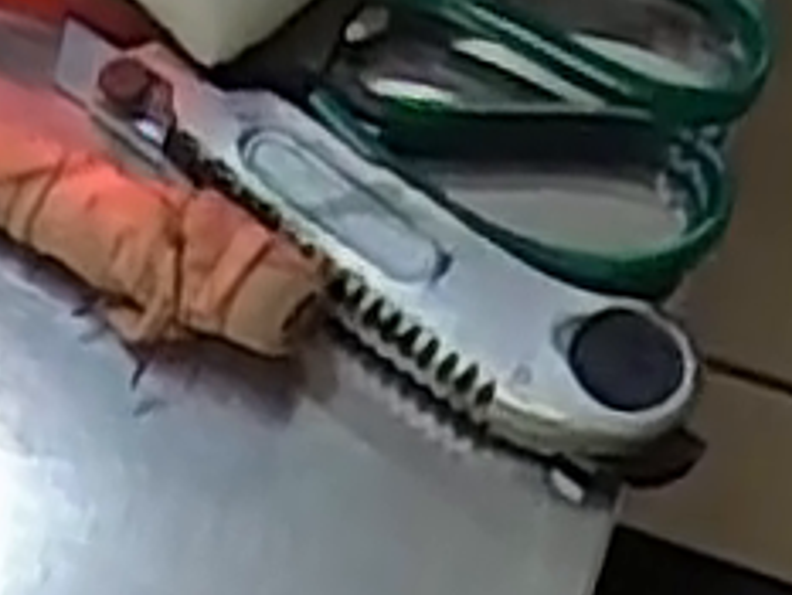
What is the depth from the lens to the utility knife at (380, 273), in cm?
44.2
